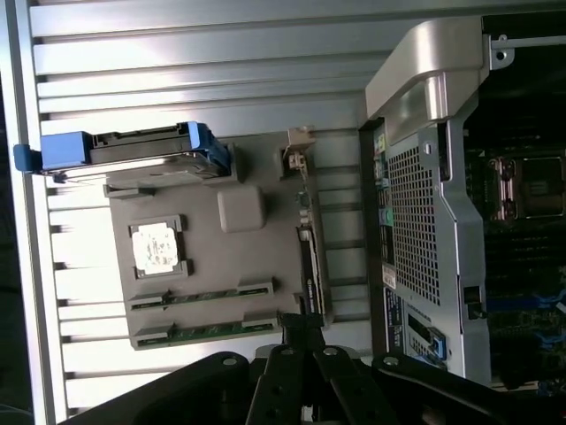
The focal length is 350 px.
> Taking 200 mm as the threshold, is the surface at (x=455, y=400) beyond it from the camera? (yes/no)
No.
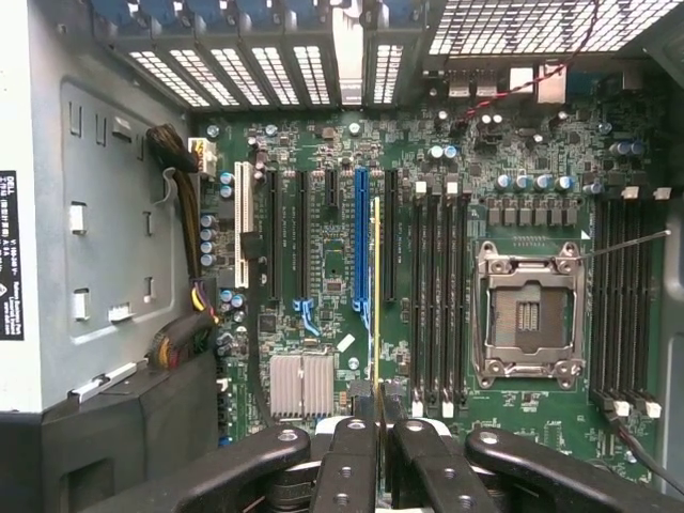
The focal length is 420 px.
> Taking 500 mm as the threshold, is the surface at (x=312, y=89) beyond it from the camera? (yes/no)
No.
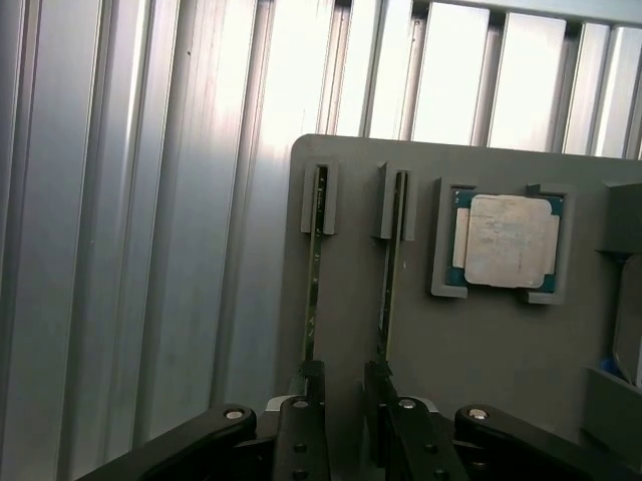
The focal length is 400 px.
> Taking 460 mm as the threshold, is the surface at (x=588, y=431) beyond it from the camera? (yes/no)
No.
